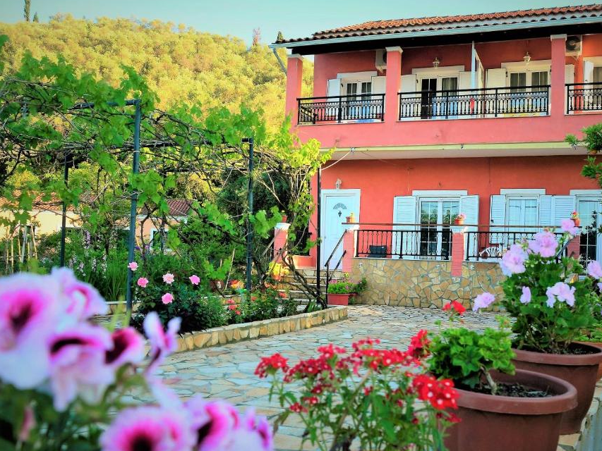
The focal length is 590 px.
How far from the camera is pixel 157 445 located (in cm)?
74

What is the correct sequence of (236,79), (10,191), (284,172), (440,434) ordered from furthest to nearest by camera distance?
(236,79)
(284,172)
(10,191)
(440,434)

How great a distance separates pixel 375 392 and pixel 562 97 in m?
13.7

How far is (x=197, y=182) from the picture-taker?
17.5 meters

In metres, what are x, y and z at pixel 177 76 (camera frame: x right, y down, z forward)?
(-7.11, -8.60, 34.11)

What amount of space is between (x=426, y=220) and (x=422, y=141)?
2297 mm

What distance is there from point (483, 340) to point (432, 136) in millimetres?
12440

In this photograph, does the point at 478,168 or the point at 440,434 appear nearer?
the point at 440,434

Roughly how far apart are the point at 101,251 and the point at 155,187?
5443 mm

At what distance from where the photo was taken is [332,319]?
10114 millimetres

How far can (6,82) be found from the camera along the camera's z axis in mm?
5586

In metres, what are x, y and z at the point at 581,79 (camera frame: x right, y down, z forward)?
(7.13, -3.73, 14.83)

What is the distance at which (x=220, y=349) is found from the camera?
689 centimetres

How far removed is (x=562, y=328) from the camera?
3772 mm

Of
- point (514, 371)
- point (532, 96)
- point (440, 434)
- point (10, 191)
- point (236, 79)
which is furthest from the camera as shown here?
point (236, 79)

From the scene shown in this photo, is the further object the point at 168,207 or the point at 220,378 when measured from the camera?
the point at 168,207

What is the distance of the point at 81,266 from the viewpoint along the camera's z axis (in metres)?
9.87

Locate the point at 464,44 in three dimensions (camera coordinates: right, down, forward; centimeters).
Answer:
(427, -474, 1529)

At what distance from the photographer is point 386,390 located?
1.88 m

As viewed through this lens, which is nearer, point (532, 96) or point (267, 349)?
point (267, 349)

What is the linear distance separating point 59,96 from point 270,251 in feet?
33.3

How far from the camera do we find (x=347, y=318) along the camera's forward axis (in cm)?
1067

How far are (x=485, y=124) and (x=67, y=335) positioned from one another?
47.6ft
